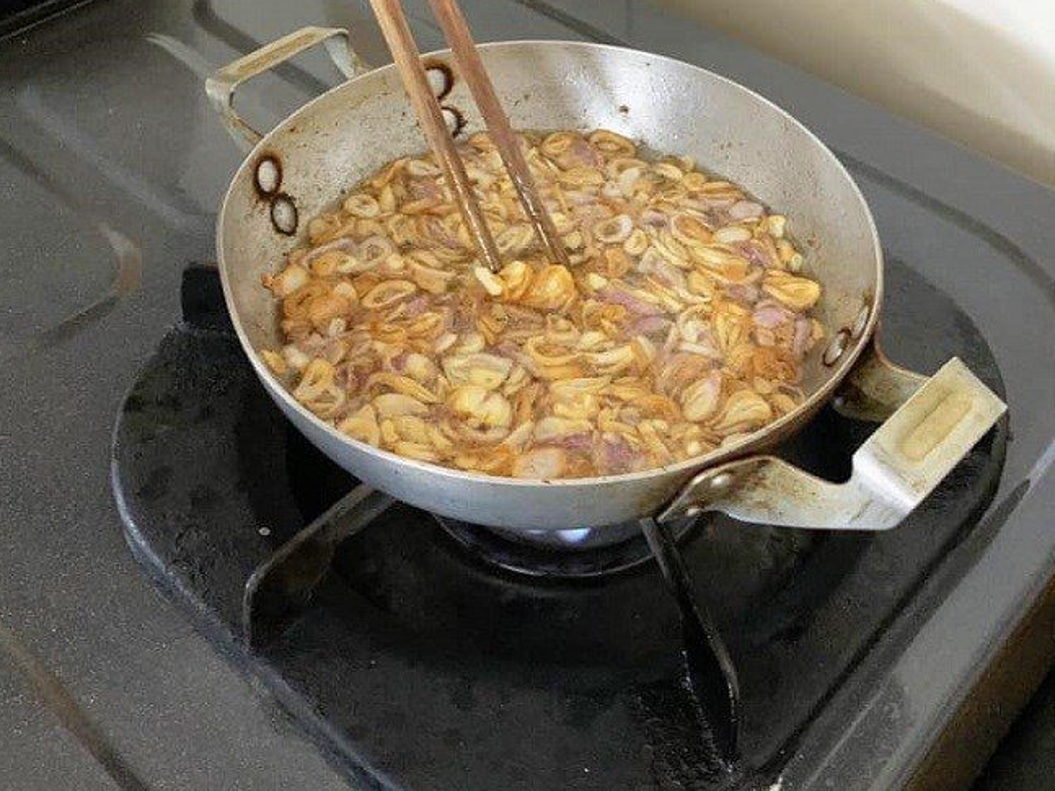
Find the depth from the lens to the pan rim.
around 56.5cm
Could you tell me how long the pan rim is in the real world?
around 20.0cm
